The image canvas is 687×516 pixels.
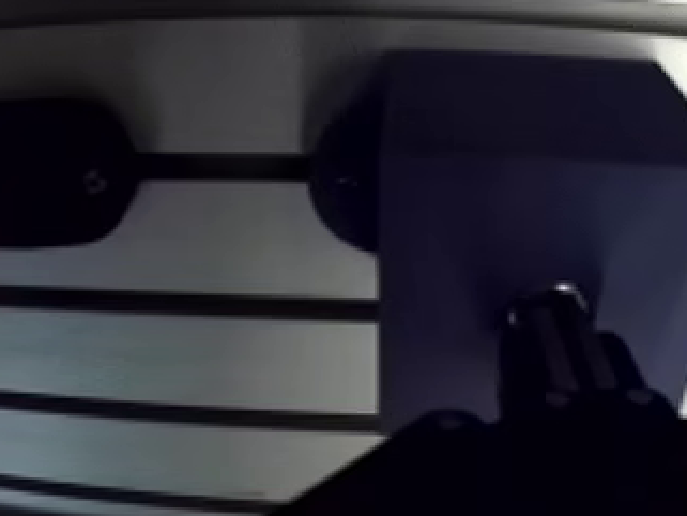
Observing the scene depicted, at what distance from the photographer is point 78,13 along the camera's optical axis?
225mm

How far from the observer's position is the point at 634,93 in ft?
0.618

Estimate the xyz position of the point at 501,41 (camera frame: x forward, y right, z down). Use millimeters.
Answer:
(214, 42, -58)

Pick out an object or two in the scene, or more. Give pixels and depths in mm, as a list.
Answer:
- dark bolt (553, 341): 156 mm

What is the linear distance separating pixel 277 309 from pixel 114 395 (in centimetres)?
7.5

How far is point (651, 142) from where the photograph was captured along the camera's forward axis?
0.165 metres

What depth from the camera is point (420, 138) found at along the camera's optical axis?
16.6 cm

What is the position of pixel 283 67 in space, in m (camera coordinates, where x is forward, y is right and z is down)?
(0.224, -0.017, -0.053)

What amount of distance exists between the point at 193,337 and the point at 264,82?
0.312 feet

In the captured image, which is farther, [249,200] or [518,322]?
[249,200]

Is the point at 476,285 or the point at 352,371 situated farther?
the point at 352,371

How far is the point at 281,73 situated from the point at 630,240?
0.360ft

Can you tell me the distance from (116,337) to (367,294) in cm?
9.0

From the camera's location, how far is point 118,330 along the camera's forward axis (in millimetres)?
277

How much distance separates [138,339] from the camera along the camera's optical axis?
0.916ft

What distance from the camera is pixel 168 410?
30.2 centimetres

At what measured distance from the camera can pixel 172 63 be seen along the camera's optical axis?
226 millimetres

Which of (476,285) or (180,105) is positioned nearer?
(476,285)
